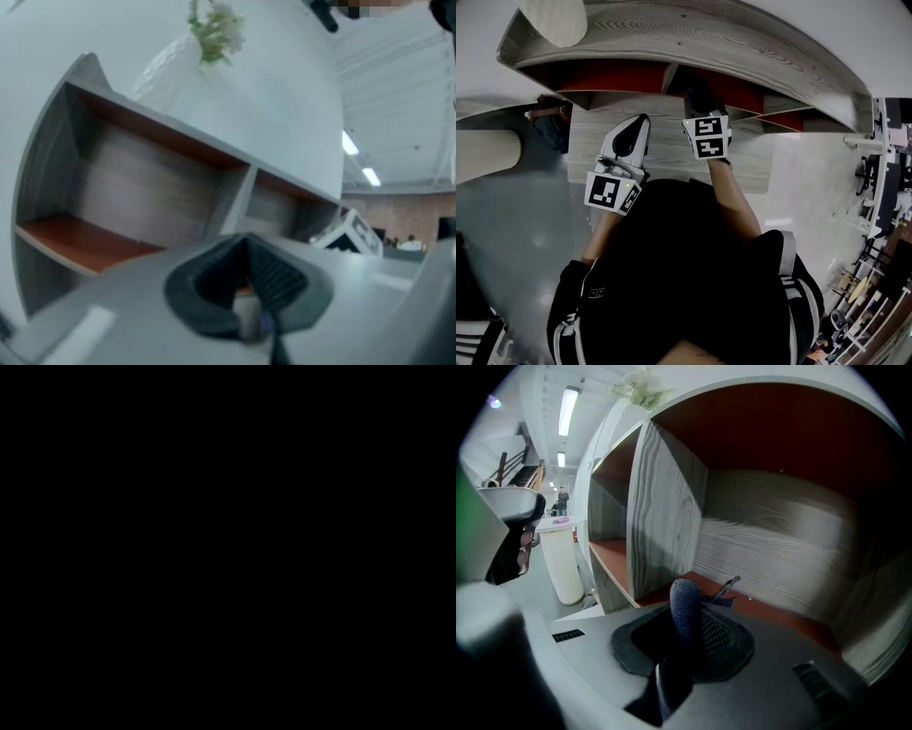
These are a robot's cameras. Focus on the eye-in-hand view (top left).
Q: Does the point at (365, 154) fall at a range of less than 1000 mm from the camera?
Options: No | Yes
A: No
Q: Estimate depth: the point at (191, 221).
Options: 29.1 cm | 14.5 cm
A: 29.1 cm
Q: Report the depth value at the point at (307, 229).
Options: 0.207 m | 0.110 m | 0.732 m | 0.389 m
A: 0.389 m
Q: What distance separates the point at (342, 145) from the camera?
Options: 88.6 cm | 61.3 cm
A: 61.3 cm
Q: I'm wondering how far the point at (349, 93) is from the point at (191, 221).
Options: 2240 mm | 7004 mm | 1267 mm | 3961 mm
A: 2240 mm
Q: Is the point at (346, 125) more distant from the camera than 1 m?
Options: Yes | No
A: Yes
